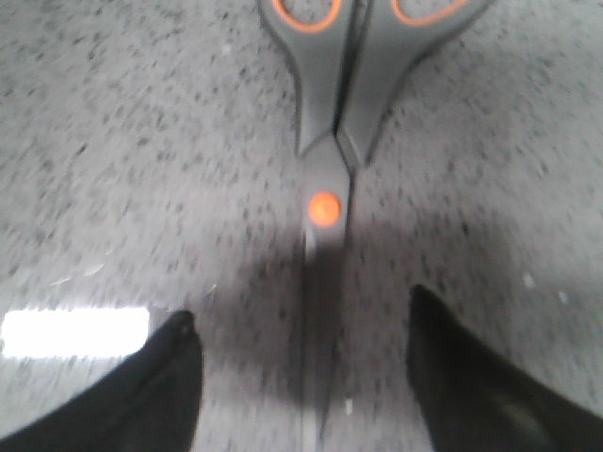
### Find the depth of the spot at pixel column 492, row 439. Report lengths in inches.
2.8

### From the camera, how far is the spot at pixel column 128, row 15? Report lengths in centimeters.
15.4

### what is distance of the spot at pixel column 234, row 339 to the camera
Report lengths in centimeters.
15.3

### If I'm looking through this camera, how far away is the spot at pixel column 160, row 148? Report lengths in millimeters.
153

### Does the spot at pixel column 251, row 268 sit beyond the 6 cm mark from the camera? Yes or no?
Yes

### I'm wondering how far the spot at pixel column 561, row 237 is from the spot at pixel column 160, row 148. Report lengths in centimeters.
13.7

